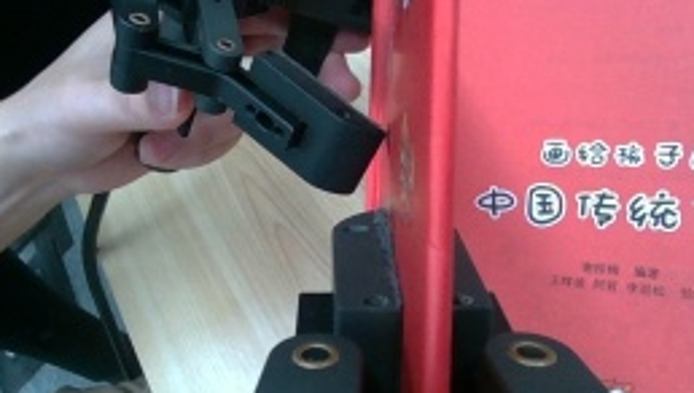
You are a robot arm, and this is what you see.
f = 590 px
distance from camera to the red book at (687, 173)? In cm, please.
Depth: 18.9 cm.

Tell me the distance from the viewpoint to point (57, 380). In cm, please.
That's 132.1 cm.

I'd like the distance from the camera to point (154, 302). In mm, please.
Maybe 380 mm.

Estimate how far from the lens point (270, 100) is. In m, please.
Depth: 0.157 m.

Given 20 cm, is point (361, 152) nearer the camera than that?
yes

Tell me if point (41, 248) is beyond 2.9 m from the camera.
no

